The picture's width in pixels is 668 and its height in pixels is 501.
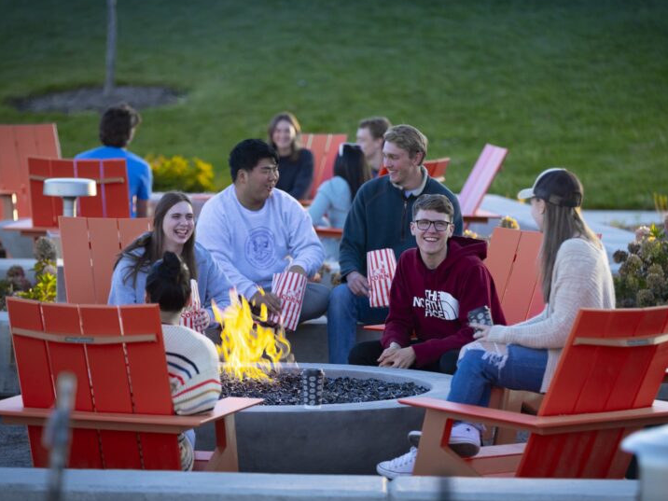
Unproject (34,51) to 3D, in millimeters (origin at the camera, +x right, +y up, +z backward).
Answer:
(-6494, 4303, -53386)

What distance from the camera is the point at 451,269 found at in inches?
458

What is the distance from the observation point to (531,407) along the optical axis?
11.5 meters

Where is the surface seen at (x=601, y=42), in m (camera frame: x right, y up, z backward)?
(5.38, 4.19, -49.52)

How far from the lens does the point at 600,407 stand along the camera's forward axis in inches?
341

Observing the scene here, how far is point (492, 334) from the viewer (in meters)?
9.36

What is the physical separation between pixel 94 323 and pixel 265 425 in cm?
174

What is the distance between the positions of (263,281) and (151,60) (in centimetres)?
3749

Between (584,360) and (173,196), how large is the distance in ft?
12.9

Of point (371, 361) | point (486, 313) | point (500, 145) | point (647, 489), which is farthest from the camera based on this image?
point (500, 145)

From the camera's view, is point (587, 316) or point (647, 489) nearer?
point (647, 489)

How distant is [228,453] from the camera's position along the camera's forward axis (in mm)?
9144

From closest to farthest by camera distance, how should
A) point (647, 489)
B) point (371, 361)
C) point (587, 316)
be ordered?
point (647, 489) < point (587, 316) < point (371, 361)

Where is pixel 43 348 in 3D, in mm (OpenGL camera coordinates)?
(-1019, -343, -8643)

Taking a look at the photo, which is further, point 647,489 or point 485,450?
point 485,450

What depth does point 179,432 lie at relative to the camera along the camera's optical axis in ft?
27.5

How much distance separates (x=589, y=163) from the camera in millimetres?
37528

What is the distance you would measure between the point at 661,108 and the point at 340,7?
48.8ft

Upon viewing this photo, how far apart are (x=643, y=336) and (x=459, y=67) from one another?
40263 millimetres

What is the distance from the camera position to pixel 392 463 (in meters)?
9.42

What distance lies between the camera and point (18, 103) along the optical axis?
154 ft

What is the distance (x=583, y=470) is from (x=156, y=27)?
4705 centimetres

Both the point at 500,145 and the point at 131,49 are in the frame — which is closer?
the point at 500,145
